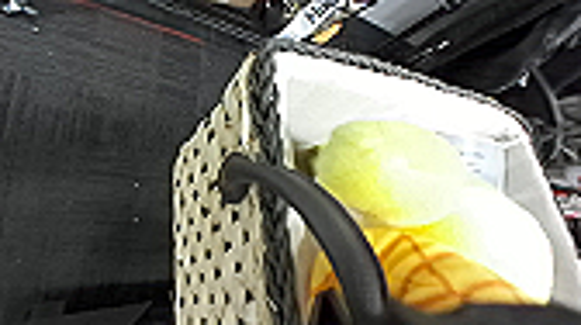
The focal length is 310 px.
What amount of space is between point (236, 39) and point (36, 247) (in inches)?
33.51

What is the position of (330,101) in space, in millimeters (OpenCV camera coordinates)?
(36, -57, 255)

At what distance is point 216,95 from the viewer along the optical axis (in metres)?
1.009

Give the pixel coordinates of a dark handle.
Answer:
(302, 216)

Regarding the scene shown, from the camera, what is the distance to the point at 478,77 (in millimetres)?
1026

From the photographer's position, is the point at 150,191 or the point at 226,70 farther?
the point at 226,70

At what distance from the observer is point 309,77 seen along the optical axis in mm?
231

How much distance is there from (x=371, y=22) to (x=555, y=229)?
4.395 feet

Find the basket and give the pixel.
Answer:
[250,198]

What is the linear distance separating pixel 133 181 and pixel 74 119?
0.674ft

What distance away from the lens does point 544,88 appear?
34.02 inches

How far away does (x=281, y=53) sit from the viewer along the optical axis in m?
0.206

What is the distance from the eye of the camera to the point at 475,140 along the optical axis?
363 mm

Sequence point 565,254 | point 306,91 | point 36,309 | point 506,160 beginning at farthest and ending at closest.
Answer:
point 36,309, point 506,160, point 565,254, point 306,91

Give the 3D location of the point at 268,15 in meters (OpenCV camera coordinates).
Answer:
(-0.050, -0.427, 0.846)

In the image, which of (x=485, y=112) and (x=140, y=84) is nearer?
(x=485, y=112)

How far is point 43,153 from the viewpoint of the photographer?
71.8 centimetres

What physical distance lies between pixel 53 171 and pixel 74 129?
4.43 inches

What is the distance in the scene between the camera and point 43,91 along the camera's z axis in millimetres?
741
